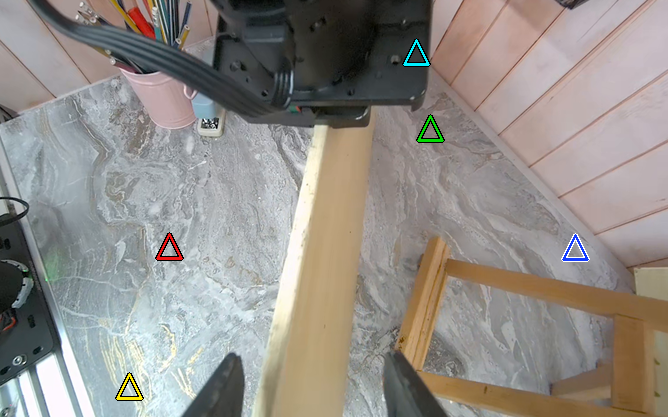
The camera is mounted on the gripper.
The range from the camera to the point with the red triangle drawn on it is 0.412 m.
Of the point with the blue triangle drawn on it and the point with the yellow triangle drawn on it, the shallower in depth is the point with the yellow triangle drawn on it.
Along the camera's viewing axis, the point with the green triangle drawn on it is 0.557 m out.
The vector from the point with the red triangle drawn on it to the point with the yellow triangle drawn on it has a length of 0.164 m.
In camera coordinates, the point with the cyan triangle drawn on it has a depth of 0.126 m.
